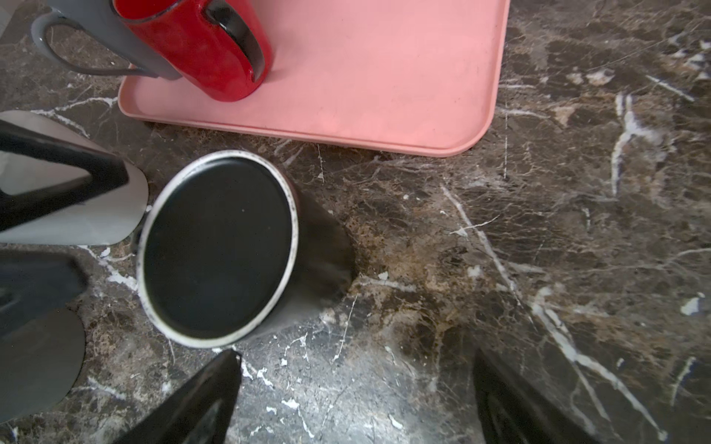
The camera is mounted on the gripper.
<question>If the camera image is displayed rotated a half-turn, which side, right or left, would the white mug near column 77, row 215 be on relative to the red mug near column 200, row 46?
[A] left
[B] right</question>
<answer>B</answer>
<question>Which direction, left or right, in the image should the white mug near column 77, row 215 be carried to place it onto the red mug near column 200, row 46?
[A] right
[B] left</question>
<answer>A</answer>
